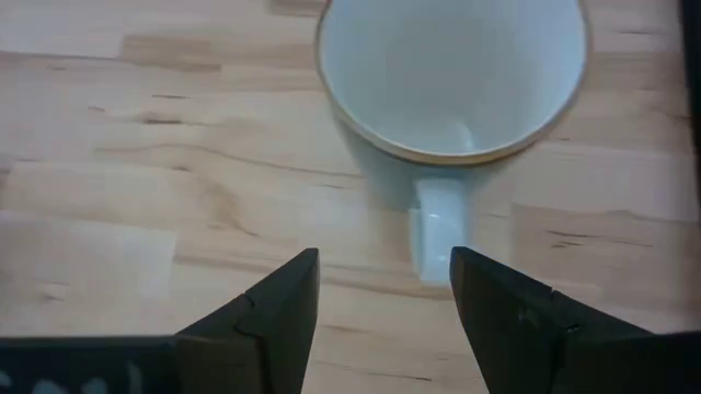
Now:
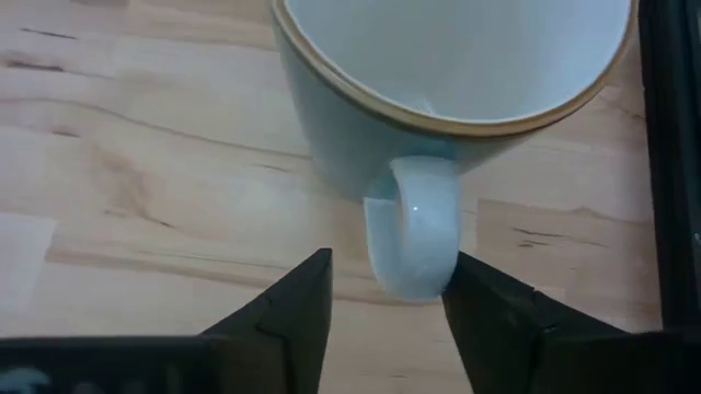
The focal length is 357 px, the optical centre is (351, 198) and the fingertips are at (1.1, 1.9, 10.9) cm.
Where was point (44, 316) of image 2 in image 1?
[173, 303]
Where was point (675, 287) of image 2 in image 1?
out of view
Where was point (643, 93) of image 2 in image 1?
[687, 94]
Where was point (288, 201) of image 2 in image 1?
[348, 213]
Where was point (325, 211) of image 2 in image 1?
[376, 220]
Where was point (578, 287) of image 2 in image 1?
[618, 285]
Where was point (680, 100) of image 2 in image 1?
out of view
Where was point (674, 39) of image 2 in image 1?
out of view
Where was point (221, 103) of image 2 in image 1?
[296, 137]
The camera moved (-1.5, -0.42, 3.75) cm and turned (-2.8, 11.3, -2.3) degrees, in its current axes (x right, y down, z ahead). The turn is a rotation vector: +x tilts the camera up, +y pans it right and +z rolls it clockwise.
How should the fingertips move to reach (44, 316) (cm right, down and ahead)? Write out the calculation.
In image 1: (173, 303)
Lens distortion: small
With the camera's turn undone = (173, 303) rotated by (2.8, -11.3, 2.3) degrees = (73, 287)
Parallax in x = 73 - 44 = 29 px
Pixels from centre = 73 - 351 = -278 px
Depth = (focal length * move right - pixels from centre * move ahead) / parallax = (357 * (-1.5) - (-278) * 3.75) / 29 = (-535.5 - (-1042.5)) / 29 = 507 / 29 = 17.5 cm
Right of the camera ≈ -15.3 cm
Down from the camera ≈ 5.8 cm
Offset = (right, down, depth) - fingertips = (-15.3, 5.8, 17.5) - (1.1, 1.9, 10.9) = (-16.4, 3.9, 6.6) cm
If I closed now, would that point be between the fingertips? no
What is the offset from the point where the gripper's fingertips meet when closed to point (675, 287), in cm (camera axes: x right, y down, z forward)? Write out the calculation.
In image 1: out of view, so can't triangulate
Estimated depth ≈ 18.7 cm
Right of the camera ≈ 17.2 cm
Down from the camera ≈ 4.7 cm
Offset = (right, down, depth) - fingertips = (17.2, 4.7, 18.7) - (1.1, 1.9, 10.9) = (16.1, 2.8, 7.8) cm
If I closed now, would that point be between the fingertips? no
